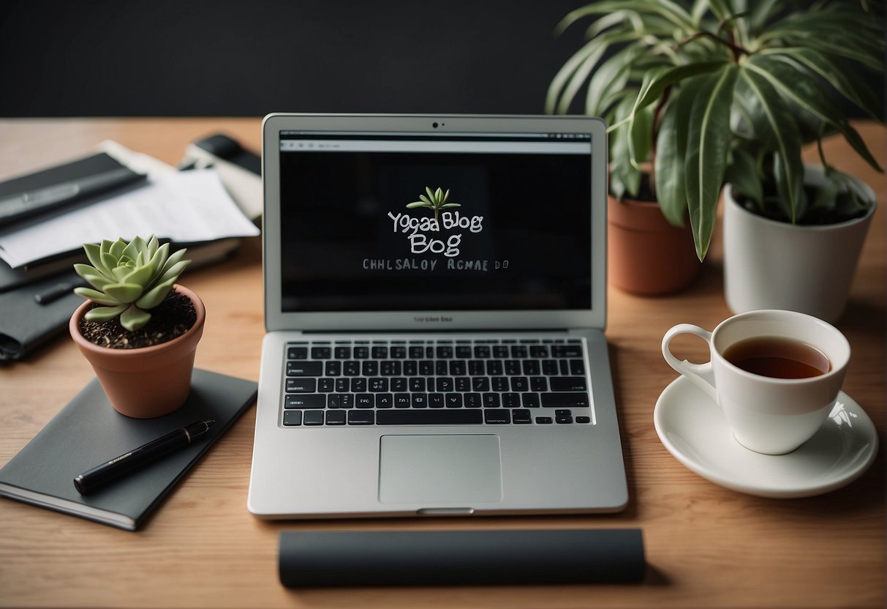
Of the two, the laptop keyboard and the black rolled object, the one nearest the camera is the black rolled object.
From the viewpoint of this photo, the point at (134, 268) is 927 mm away.
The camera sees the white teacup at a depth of 881 mm.
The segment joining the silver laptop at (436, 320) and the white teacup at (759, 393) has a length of 292 mm.
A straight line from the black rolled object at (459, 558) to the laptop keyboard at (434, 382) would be 177 mm long.
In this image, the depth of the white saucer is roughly 914 mm.
